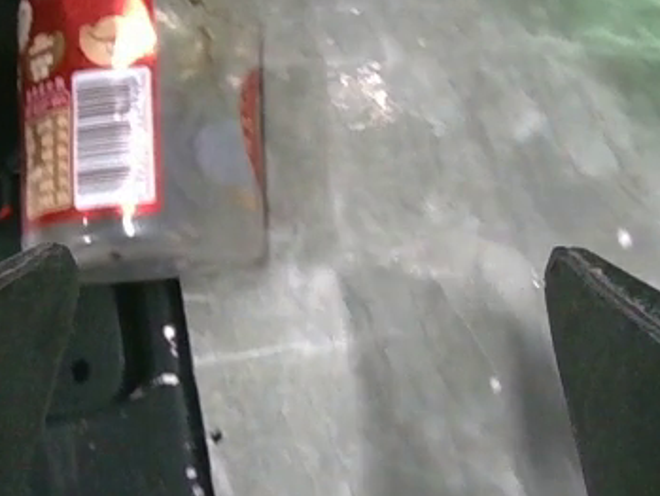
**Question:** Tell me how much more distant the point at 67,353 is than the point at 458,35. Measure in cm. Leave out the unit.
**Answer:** 3.3

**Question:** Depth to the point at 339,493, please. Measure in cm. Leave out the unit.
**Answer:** 20.9

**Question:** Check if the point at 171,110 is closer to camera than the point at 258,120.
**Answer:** yes

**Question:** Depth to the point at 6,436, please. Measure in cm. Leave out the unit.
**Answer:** 12.5

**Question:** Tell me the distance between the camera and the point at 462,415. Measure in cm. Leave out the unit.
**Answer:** 19.7

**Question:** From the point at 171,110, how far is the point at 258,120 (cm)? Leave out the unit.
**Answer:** 3.6

